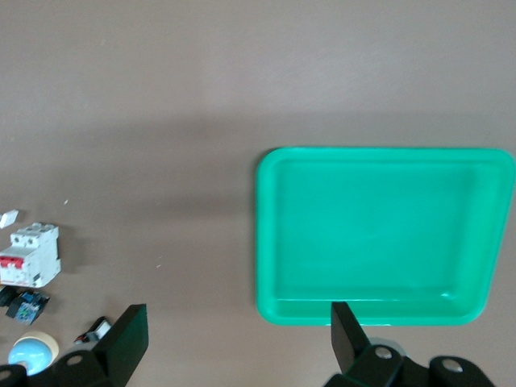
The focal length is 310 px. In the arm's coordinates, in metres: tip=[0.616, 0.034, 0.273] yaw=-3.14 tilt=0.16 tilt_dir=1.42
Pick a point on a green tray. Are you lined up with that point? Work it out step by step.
Green tray: pixel (391, 231)
Where the gripper would land: (254, 188)
Error right in the picture ≈ 0.195 m
Error up in the picture ≈ -0.070 m
Picture right, in the arm's axes = (cos(yaw), sin(yaw)) = (cos(-3.14), sin(-3.14)) = (-1.000, -0.002)
Picture up, in the arm's axes = (-sin(yaw), cos(yaw)) = (0.002, -1.000)
Move = error right * picture right + error up * picture up = 0.195 * (-1.000, -0.002) + (-0.070) * (0.002, -1.000) = (-0.195, 0.070) m
New position = tip + move = (0.616, 0.034) + (-0.195, 0.070) = (0.421, 0.104) m
Length of the move = sqrt((-0.195)^2 + 0.070^2) = 0.207 m
Lined up (within 0.02 m)? 0.207 >= 0.02, so no
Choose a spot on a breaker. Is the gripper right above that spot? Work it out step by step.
Breaker: pixel (31, 262)
Where the gripper would land: (254, 188)
Error right in the picture ≈ -0.291 m
Error up in the picture ≈ -0.089 m
Picture right, in the arm's axes = (cos(yaw), sin(yaw)) = (cos(-3.14), sin(-3.14)) = (-1.000, -0.002)
Picture up, in the arm's axes = (-sin(yaw), cos(yaw)) = (0.002, -1.000)
Move = error right * picture right + error up * picture up = -0.291 * (-1.000, -0.002) + (-0.089) * (0.002, -1.000) = (0.291, 0.090) m
New position = tip + move = (0.616, 0.034) + (0.291, 0.090) = (0.907, 0.124) m
Length of the move = sqrt(0.291^2 + 0.090^2) = 0.305 m
Lined up (within 0.02 m)? 0.305 >= 0.02, so no
